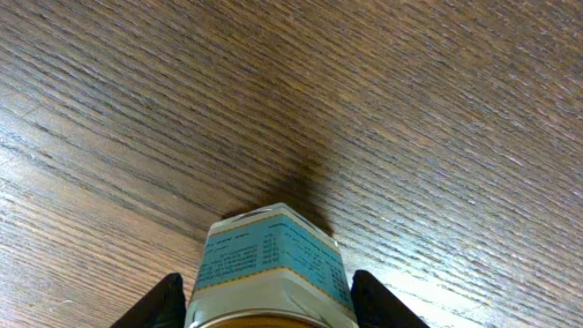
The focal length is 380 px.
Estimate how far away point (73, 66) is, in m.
0.098
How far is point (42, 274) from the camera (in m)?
0.126
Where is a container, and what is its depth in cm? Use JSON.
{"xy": [271, 314], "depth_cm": 7.4}
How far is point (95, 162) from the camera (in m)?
0.108
